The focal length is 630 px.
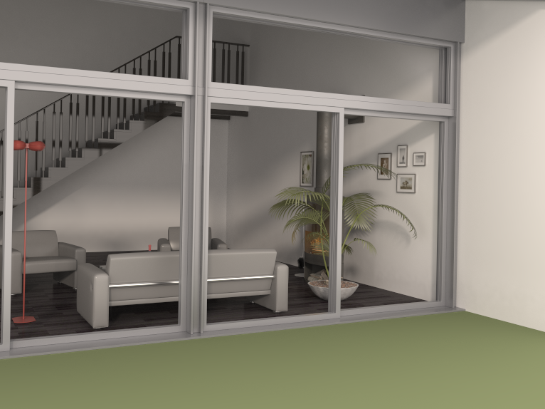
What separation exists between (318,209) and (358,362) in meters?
3.77

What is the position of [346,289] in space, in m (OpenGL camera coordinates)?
(0.87, -1.01, -7.53)

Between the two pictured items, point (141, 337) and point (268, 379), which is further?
point (141, 337)

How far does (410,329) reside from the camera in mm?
6299

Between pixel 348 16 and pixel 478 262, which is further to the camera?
pixel 478 262

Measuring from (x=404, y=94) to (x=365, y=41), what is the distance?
1229 mm

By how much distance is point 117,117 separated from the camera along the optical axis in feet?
36.7

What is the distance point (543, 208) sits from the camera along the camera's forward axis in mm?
6309

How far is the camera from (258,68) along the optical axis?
12.0 meters

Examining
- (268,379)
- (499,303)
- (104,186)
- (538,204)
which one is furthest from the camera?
(104,186)

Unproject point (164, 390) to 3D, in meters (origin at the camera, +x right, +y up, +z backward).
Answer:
(-0.74, -1.27, -4.35)

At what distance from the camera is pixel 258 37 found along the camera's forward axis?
12.0 m

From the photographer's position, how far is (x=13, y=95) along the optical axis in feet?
16.6

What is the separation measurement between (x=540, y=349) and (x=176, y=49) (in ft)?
33.9

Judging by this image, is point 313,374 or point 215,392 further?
point 313,374

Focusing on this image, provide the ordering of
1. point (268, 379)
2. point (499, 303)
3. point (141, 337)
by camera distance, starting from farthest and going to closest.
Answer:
point (499, 303) → point (141, 337) → point (268, 379)

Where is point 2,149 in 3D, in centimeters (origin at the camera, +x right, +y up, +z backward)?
(-446, 91, -1034)

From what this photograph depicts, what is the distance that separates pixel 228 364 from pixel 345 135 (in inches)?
202

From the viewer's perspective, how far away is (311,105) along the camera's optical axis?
638 centimetres

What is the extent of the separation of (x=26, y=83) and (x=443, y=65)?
4615 mm

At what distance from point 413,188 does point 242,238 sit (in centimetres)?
525

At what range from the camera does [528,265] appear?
6488 millimetres

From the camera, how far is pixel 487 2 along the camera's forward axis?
22.7 ft
